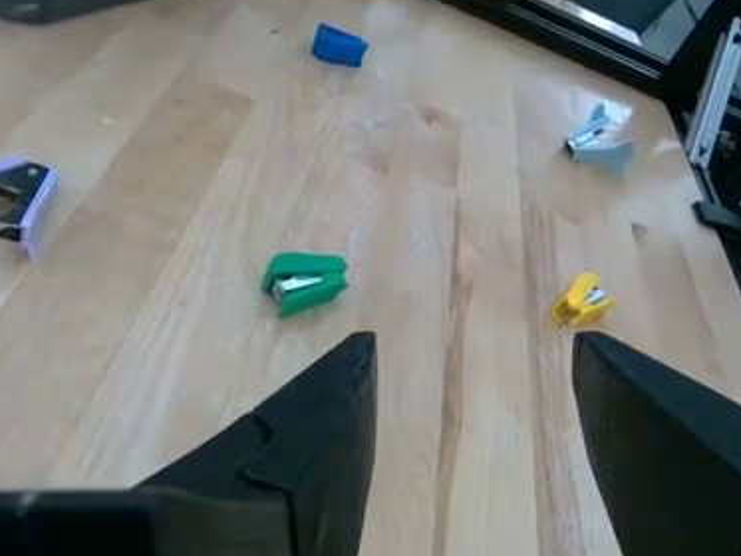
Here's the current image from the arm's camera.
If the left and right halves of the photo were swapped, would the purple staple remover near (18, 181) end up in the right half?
Yes

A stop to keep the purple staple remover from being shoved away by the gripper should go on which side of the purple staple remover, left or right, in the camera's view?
Left

